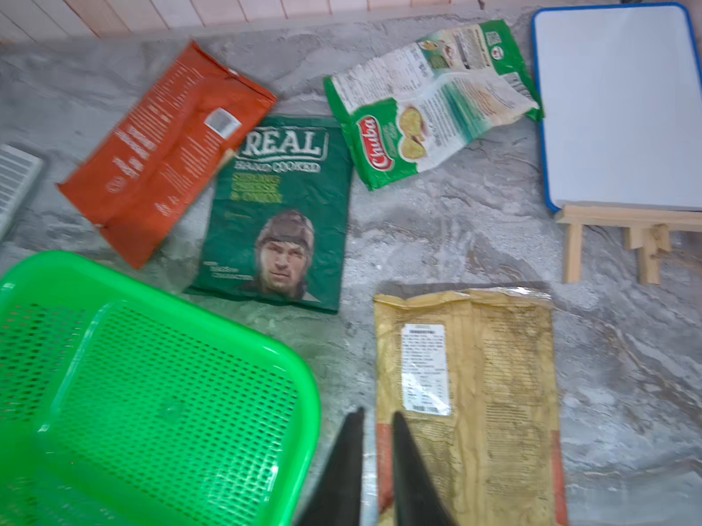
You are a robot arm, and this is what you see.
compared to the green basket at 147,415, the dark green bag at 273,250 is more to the right in this shot.
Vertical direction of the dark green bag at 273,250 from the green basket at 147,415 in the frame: up
